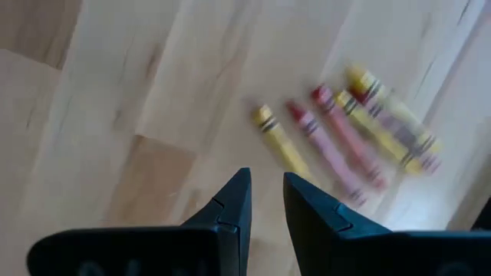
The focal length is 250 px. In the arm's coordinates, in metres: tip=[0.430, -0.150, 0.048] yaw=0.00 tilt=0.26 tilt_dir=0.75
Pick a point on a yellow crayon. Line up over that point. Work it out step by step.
Yellow crayon: at (278, 141)
Going straight down, the gripper lands at: (251, 152)
Gap right in the image: about 0.018 m
Gap up in the image: about 0.007 m
Image right, in the arm's axes = (cos(yaw), sin(yaw)) = (cos(0.00), sin(0.00)) = (1.000, 0.000)
Image up, in the arm's axes = (-sin(yaw), cos(yaw)) = (0.000, 1.000)
Move = gap right * image right + gap up * image up = 0.018 * (1.000, 0.000) + 0.007 * (0.000, 1.000) = (0.018, 0.007) m
Target = tip + move = (0.430, -0.150) + (0.018, 0.007) = (0.448, -0.143) m
Distance to move = sqrt(0.018^2 + 0.007^2) = 0.019 m
Lined up to begin with (within 0.02 m)? 0.019 < 0.02, so yes
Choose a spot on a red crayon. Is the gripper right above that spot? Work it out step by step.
Red crayon: at (364, 156)
Going straight down, the gripper lands at: (251, 152)
Gap right in the image: about 0.077 m
Gap up in the image: about -0.005 m
Image right, in the arm's axes = (cos(yaw), sin(yaw)) = (cos(0.00), sin(0.00)) = (1.000, 0.000)
Image up, in the arm's axes = (-sin(yaw), cos(yaw)) = (0.000, 1.000)
Move = gap right * image right + gap up * image up = 0.077 * (1.000, 0.000) + (-0.005) * (0.000, 1.000) = (0.077, -0.005) m
Target = tip + move = (0.430, -0.150) + (0.077, -0.005) = (0.507, -0.155) m
Distance to move = sqrt(0.077^2 + (-0.005)^2) = 0.077 m
Lined up (within 0.02 m)? 0.077 >= 0.02, so no
